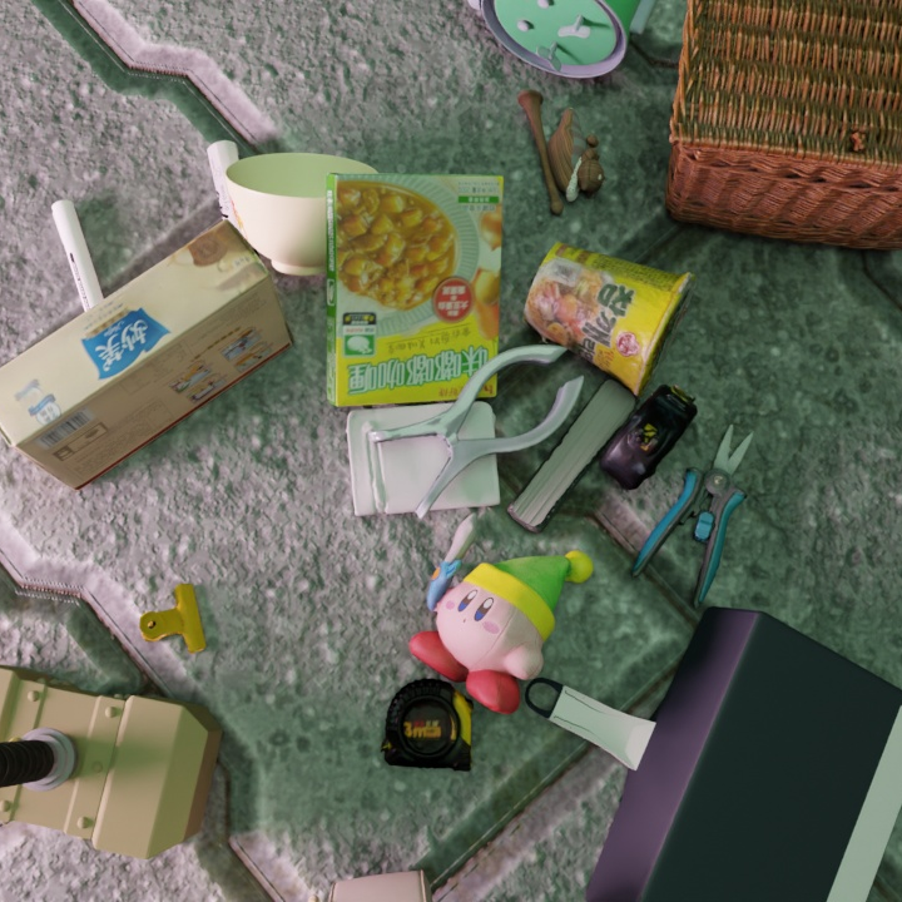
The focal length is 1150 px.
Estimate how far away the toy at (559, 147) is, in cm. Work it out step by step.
Opposite edges: (524, 90), (561, 214)
True size across the line of sight ~ 10.5 cm
Size in pixels = sqrt((561 - 524)**2 + (214 - 90)**2) = 129 px
Distance = focal length * true size / size in pixels = 1150 * 10.5 / 129 = 93.6 cm
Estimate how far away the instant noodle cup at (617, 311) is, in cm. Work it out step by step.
Opposite edges: (534, 277), (667, 336)
True size across the line of sight ~ 11.2 cm
Size in pixels = sqrt((667 - 534)**2 + (336 - 277)**2) = 145 px
Distance = focal length * true size / size in pixels = 1150 * 11.2 / 145 = 88.8 cm
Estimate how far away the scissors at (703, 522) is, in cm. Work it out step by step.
Opposite edges: (732, 424), (694, 607)
True size across the line of sight ~ 14.3 cm
Size in pixels = sqrt((732 - 694)**2 + (607 - 424)**2) = 187 px
Distance = focal length * true size / size in pixels = 1150 * 14.3 / 187 = 87.9 cm
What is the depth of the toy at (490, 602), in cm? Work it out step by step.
Opposite edges: (580, 551), (493, 711)
True size across the line of sight ~ 13.4 cm
Size in pixels = sqrt((580 - 493)**2 + (711 - 551)**2) = 182 px
Distance = focal length * true size / size in pixels = 1150 * 13.4 / 182 = 84.7 cm
